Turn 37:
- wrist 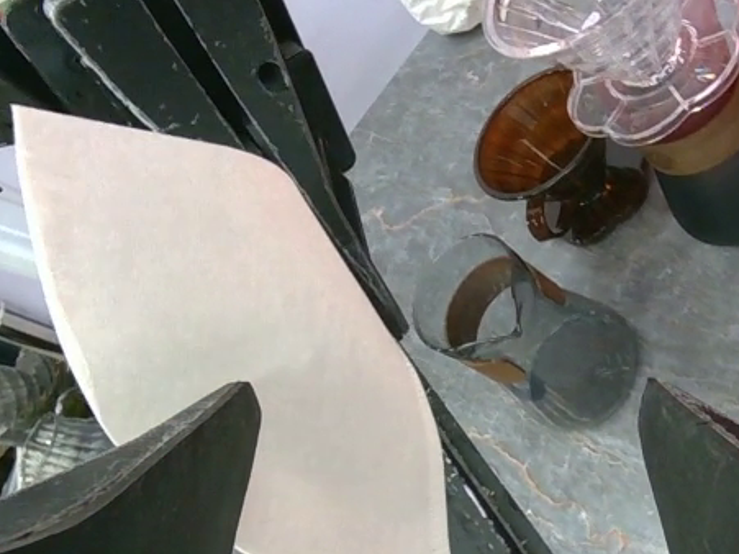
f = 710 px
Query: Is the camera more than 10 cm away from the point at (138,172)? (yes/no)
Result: Yes.
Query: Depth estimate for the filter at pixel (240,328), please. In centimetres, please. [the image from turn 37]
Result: Roughly 15.7 cm from the viewpoint.
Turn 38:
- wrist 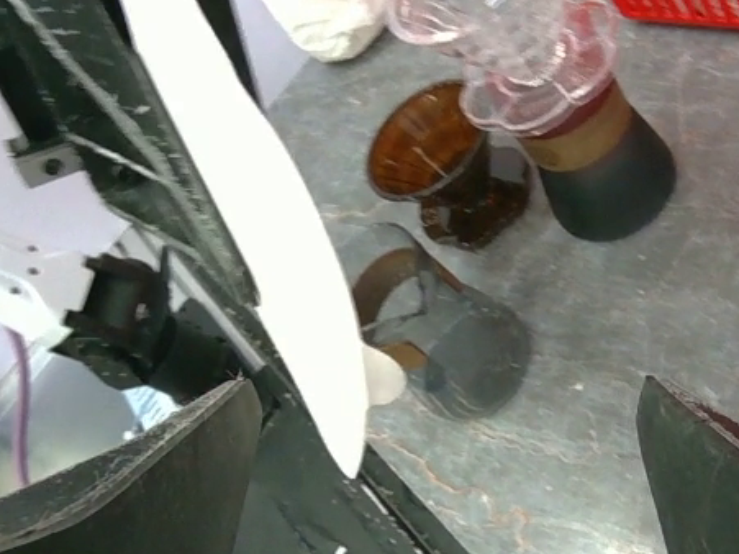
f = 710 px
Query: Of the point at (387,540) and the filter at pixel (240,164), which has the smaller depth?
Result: The filter at pixel (240,164) is closer to the camera.
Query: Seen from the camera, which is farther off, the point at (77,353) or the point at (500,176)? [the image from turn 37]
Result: The point at (500,176) is the farther one.
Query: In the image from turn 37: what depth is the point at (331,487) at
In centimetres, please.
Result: 16.9 cm or so.
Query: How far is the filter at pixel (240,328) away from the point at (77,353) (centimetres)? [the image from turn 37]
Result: Close to 3.2 cm.
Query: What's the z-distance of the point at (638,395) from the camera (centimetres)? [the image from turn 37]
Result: That's 42.3 cm.
